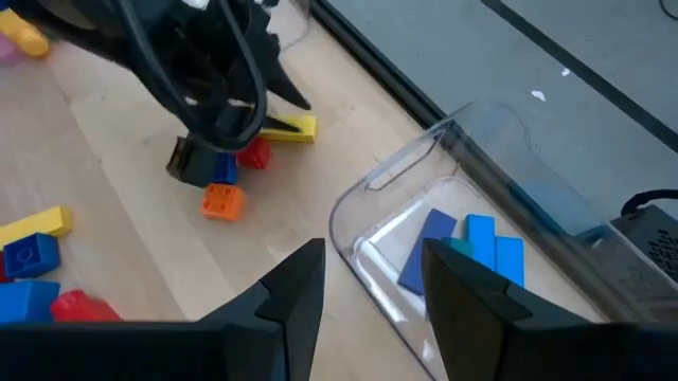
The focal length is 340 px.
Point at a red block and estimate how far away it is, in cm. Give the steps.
Location: (252, 156)
Edges: (244, 166), (269, 145)
Size in the image = sqrt((269 - 244)^2 + (166 - 145)^2) = 33 px
Actual size: about 3.4 cm
Distance from the camera = focal length * actual size / size in the image = 340 * 3.4 / 33 = 35.0 cm
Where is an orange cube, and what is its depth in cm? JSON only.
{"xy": [221, 199], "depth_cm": 33.0}
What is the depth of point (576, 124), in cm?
130.6
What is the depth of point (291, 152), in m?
0.37
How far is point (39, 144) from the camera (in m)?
0.38
